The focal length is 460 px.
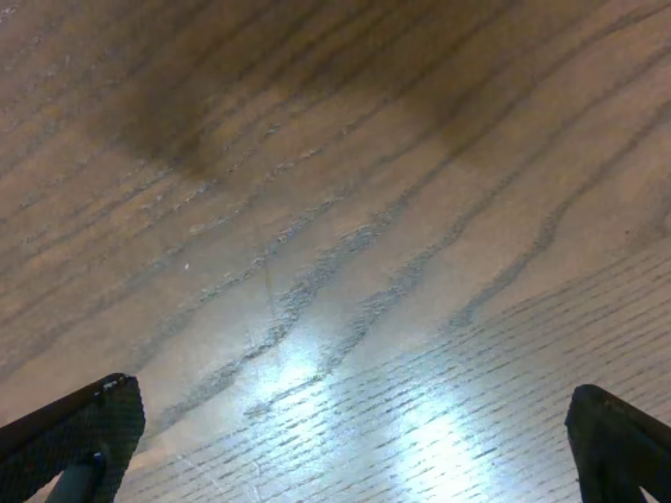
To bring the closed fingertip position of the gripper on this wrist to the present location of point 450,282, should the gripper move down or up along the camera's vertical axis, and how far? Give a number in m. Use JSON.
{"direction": "up", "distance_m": 0.024}

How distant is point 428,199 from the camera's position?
0.144m

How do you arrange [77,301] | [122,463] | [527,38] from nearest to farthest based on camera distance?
[122,463], [527,38], [77,301]

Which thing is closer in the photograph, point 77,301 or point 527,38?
point 527,38

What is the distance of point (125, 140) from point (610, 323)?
6.75 inches

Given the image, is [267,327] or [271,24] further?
[267,327]

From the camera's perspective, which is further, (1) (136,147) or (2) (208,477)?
(2) (208,477)

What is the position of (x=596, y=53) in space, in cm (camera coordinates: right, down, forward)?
(7.8, -5.9, 13.1)

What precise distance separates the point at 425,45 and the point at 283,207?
6.5 centimetres

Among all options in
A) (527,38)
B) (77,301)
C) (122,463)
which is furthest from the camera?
(77,301)

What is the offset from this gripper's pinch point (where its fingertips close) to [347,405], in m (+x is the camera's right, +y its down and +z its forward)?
(0.001, 0.022, 0.070)

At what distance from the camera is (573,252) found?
14.8cm

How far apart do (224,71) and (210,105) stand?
1.1 cm

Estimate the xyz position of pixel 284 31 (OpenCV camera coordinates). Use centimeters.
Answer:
(-1.5, -6.4, 13.2)

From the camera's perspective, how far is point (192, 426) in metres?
0.169

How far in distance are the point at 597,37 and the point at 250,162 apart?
11.0cm

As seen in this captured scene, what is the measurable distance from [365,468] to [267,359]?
0.058m

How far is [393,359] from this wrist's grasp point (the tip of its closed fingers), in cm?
6.7

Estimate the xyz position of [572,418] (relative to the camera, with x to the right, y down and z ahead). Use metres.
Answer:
(0.050, 0.035, 0.093)

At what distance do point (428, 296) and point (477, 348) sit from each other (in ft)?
0.087

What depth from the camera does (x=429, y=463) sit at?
0.560 ft

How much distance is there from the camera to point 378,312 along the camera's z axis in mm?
155

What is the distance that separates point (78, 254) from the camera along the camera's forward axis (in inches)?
5.97

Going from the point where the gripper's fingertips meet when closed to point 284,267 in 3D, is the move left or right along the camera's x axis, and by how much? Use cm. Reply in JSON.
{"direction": "left", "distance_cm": 2.0}

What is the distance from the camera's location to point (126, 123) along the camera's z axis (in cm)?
14.0

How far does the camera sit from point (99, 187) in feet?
0.477

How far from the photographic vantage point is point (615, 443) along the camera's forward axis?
0.078 metres
